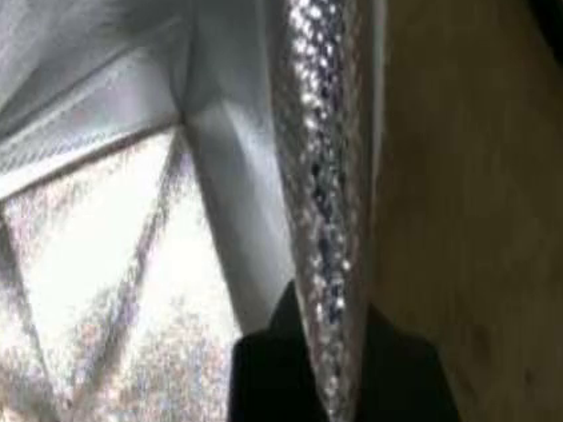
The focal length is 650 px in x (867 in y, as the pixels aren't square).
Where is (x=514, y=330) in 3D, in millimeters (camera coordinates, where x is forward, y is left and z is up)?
(860, -311, -121)

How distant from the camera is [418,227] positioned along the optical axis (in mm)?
879

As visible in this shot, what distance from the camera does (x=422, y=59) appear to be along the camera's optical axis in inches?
38.69

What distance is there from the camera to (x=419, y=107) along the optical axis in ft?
3.124

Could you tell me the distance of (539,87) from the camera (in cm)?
101.8

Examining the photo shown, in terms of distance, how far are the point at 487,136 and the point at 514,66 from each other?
0.386 feet

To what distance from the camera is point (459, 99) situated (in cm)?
97.3

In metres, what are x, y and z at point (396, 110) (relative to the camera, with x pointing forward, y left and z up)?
(0.936, -0.163, 0.105)

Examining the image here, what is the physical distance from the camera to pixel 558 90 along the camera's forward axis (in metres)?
1.026

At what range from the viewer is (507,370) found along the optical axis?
836 millimetres

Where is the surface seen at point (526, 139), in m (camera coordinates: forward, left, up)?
(0.978, -0.364, 0.078)

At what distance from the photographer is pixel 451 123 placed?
3.133ft

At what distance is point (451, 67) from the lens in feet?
3.254
